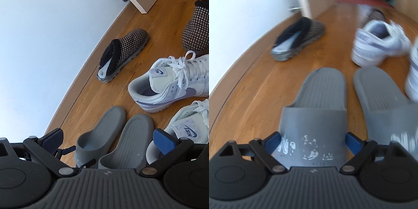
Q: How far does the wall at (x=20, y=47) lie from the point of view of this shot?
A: I'd say 0.419 meters.
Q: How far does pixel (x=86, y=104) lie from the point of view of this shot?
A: I'd say 0.541 meters.
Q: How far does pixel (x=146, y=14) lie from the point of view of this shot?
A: I'd say 0.487 meters.
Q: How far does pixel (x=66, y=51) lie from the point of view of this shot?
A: I'd say 0.518 meters.
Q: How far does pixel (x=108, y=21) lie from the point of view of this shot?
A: I'd say 0.546 meters.
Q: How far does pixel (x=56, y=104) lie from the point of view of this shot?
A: I'd say 0.592 meters.
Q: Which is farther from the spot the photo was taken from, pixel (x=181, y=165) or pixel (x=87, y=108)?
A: I think pixel (x=87, y=108).
